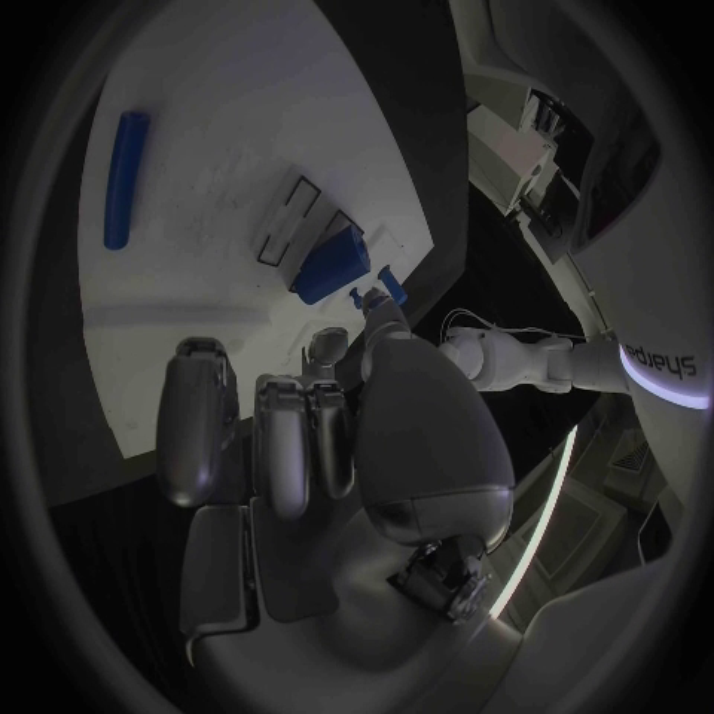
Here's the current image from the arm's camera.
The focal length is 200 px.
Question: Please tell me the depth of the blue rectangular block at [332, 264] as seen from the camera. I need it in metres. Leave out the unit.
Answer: 0.140

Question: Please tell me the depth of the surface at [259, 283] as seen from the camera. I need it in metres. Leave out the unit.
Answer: 0.153

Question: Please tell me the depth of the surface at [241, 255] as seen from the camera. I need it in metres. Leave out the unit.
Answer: 0.123

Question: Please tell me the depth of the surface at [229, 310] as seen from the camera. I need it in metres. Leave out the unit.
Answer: 0.149

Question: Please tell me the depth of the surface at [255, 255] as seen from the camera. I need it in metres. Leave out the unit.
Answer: 0.131

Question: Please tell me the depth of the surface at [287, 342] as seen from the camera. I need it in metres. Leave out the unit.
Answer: 0.245

